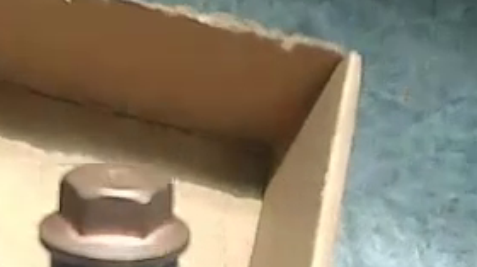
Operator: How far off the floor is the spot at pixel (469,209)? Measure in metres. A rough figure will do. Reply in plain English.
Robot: Relative to the floor, the height of the spot at pixel (469,209) is 0.00 m.
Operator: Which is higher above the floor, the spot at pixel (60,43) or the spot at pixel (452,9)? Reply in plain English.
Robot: The one that's higher is the spot at pixel (60,43).
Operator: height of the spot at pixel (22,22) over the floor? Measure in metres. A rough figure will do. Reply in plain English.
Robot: The spot at pixel (22,22) is 0.03 m above the floor.
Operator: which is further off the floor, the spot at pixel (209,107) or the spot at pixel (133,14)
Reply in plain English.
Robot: The one that's higher is the spot at pixel (133,14).
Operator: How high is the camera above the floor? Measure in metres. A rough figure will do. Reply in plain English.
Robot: The camera is 0.20 m above the floor.
